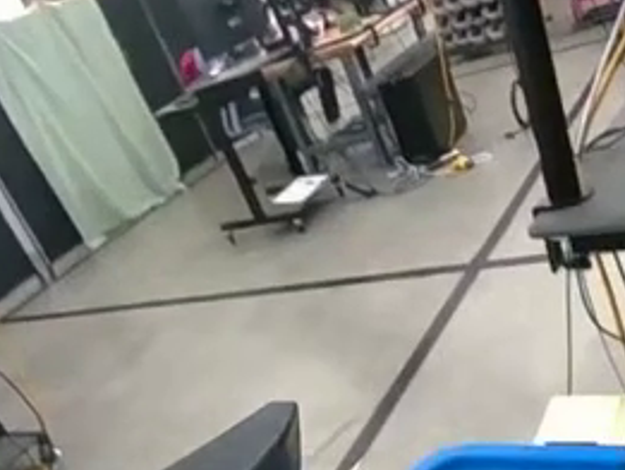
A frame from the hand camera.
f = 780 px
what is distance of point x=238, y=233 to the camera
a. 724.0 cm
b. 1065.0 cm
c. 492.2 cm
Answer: c. 492.2 cm
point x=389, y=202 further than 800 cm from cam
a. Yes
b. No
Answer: b. No
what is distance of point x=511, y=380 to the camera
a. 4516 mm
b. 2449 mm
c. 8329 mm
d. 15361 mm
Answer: b. 2449 mm
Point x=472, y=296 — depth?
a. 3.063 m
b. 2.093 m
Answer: a. 3.063 m
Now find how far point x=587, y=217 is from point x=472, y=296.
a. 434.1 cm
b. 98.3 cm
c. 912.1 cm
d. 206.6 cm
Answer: d. 206.6 cm
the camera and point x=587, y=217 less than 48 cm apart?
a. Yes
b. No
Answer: b. No
